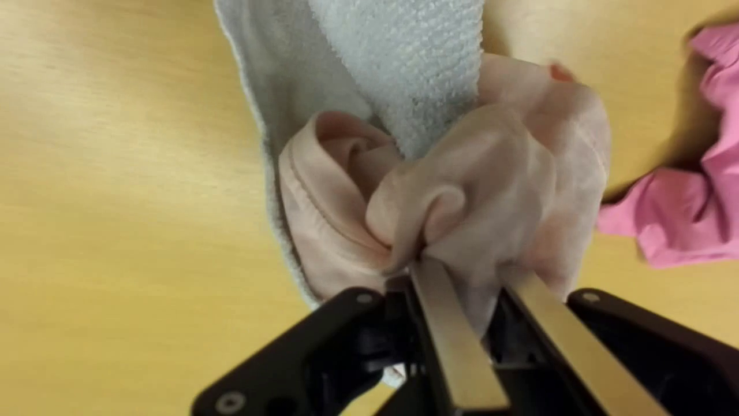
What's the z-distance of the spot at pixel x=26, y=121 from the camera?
From the look of it, the spot at pixel x=26, y=121 is 309 mm from the camera.
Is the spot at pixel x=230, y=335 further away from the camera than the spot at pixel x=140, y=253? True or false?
True.
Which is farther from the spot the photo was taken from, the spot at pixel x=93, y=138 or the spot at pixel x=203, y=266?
Checking the spot at pixel x=93, y=138 against the spot at pixel x=203, y=266, the farther from the camera turns out to be the spot at pixel x=203, y=266.
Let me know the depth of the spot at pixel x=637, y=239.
The camera depth at the spot at pixel x=637, y=239 is 429 mm.
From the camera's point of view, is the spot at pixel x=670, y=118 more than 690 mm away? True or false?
False.
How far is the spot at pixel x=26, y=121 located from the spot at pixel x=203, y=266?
The estimated distance from the spot at pixel x=203, y=266 to the spot at pixel x=26, y=121 is 182 mm.
